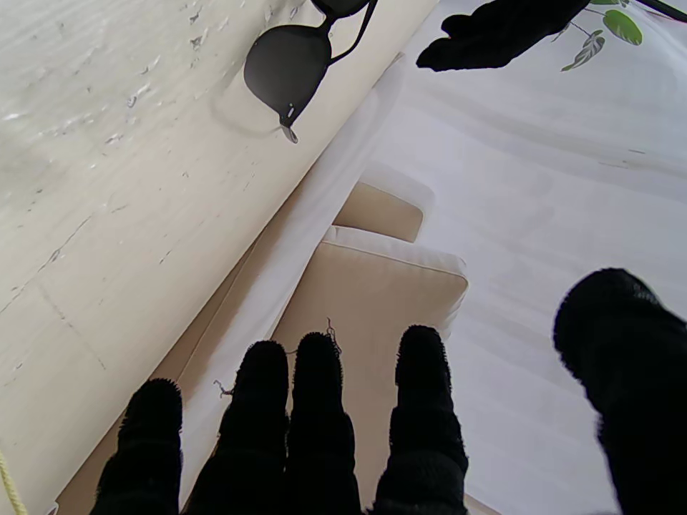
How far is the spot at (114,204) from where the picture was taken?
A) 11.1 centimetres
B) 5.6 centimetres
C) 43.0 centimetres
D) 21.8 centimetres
D
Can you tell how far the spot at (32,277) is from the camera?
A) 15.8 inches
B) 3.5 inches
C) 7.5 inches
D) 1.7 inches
C
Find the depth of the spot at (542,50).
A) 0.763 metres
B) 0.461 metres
A
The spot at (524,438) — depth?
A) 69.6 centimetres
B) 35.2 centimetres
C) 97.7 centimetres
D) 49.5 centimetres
D
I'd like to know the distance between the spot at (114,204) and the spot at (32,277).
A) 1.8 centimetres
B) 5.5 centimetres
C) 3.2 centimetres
B
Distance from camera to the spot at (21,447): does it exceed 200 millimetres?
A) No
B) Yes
B
